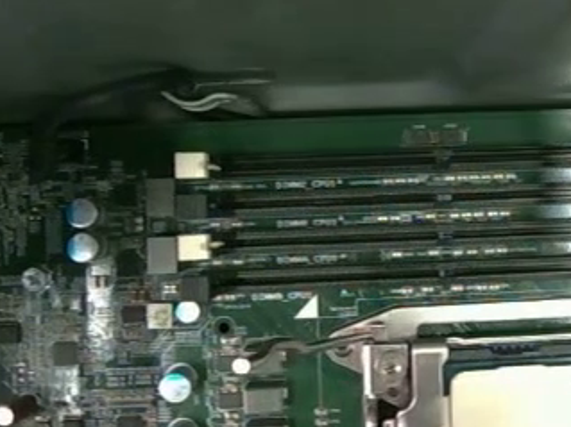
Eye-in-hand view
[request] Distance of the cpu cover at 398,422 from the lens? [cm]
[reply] Estimated at 18.5 centimeters.
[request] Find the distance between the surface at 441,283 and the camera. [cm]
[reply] Roughly 19.1 centimeters from the viewpoint.
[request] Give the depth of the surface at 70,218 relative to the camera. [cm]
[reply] About 19.1 centimeters from the camera.
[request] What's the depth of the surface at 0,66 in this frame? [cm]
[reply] Roughly 13.7 centimeters from the viewpoint.
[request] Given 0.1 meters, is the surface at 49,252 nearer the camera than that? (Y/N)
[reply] N
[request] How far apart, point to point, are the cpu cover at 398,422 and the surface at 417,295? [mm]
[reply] Roughly 34 millimeters in a straight line.
